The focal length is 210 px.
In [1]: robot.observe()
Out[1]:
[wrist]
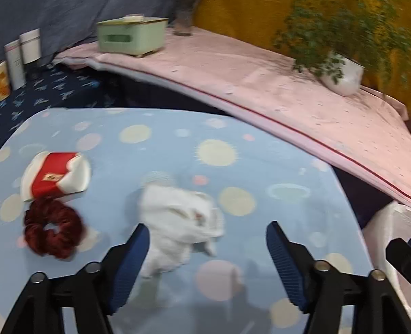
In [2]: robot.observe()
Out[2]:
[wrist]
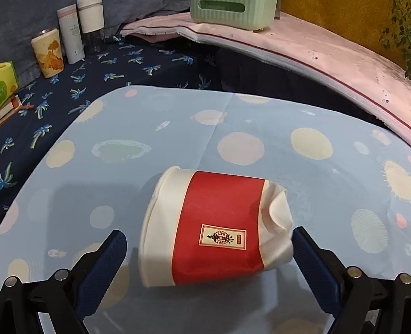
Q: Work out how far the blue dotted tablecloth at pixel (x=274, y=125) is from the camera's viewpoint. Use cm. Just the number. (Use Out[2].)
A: 23.2
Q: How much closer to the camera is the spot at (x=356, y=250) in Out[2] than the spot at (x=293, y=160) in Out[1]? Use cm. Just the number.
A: 21.1
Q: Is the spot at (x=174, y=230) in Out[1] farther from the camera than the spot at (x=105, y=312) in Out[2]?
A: yes
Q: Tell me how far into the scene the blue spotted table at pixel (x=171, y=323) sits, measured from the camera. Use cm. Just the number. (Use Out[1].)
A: 15.2
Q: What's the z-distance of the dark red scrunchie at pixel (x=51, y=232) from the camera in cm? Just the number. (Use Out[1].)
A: 17.3
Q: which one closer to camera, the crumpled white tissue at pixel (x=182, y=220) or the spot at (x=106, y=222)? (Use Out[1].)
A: crumpled white tissue at pixel (x=182, y=220)
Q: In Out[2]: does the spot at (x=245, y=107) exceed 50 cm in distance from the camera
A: no
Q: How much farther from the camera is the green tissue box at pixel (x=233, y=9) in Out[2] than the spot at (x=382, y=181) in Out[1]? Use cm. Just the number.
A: 5.8
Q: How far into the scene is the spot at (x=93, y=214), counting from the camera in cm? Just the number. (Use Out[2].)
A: 16.2
